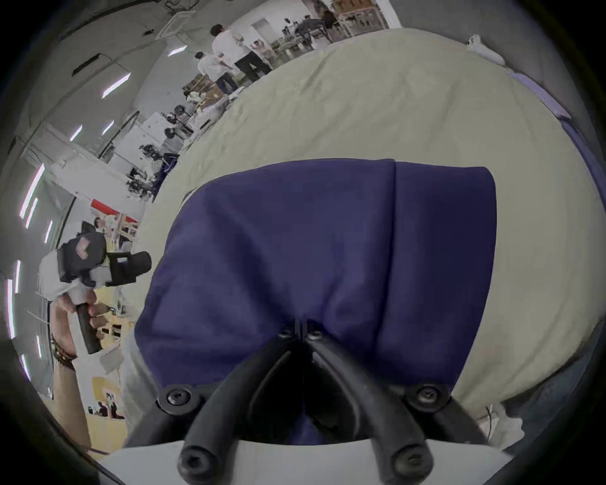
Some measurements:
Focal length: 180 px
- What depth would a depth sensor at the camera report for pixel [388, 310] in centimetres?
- 9.4 cm
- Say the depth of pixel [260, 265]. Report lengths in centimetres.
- 13.5 cm
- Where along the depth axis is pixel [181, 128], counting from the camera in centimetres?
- 346.5 cm
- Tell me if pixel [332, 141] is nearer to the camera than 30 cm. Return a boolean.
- true
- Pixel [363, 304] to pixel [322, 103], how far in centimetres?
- 27.8 cm
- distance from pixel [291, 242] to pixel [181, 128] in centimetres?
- 559.9 cm
